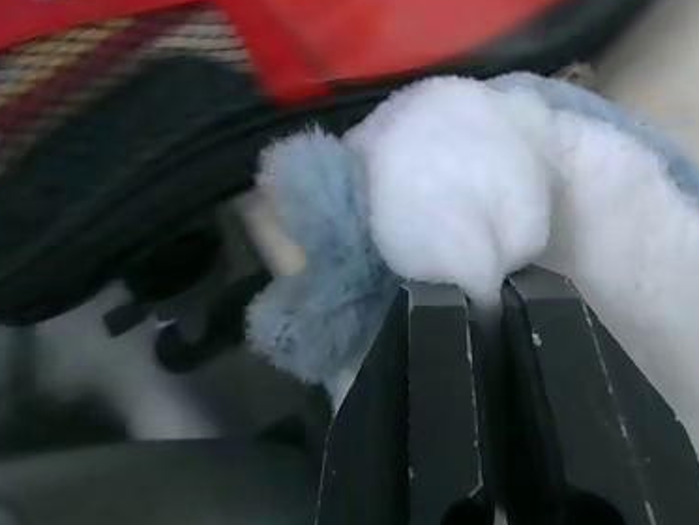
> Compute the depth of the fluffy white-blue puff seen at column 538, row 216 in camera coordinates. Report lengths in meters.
0.094m
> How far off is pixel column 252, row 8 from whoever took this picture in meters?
0.193m
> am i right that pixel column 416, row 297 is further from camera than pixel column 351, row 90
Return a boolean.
false
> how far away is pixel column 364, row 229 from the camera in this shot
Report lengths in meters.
0.100m
